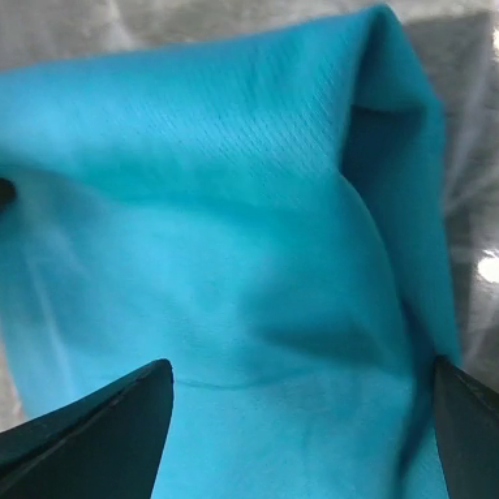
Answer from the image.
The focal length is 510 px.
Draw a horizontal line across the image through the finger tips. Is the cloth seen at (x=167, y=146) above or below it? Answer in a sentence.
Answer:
In the image, the cloth seen at (x=167, y=146) is above the finger tips.
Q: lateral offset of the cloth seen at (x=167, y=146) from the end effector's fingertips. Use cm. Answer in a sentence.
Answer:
Relative to the jaws, the side-to-side position of the cloth seen at (x=167, y=146) is 3.0 cm left.
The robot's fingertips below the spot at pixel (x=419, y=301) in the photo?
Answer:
Yes.
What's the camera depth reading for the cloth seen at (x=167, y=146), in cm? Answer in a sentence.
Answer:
The cloth seen at (x=167, y=146) is at a depth of 12.1 cm.
